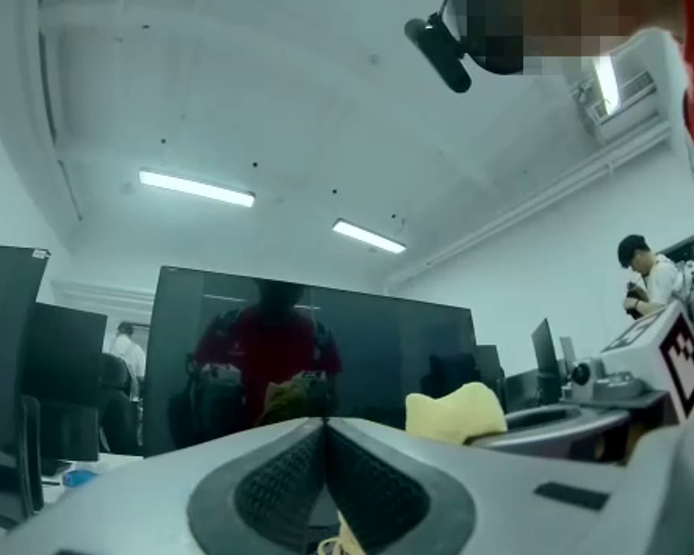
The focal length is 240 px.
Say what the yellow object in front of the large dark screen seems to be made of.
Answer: Something soft, perhaps fabric or foam.
Distance of the point at [201, 199] from camera < 6 feet?
Answer: no
Do you think the spot at [455, 409] or the point at [500, 380] is closer to the camera?
Answer: the spot at [455, 409]
Tell me whether the point at [232, 190] is closer to the camera than the point at [351, 246].
Answer: yes
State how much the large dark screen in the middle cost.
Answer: Can't tell its price from the photo.
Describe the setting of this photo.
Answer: It is an indoor room with white walls, ceiling lights and several computer screens, like an office or lab.
